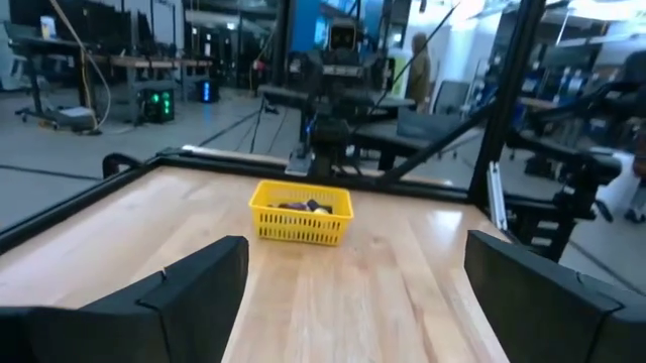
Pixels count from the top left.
In this picture, how far from the camera is the surface at (463,209)?
A. 1183 millimeters
B. 716 millimeters
C. 1954 millimeters
D. 433 millimeters
-> B.
depth check: the surface at (89,270) beyond the surface at (416,148)?
A. No
B. Yes
-> A.
Along the viewing direction, how far away is the surface at (112,32)?
A. 3972 millimeters
B. 14471 millimeters
C. 7582 millimeters
D. 27621 millimeters
-> A.
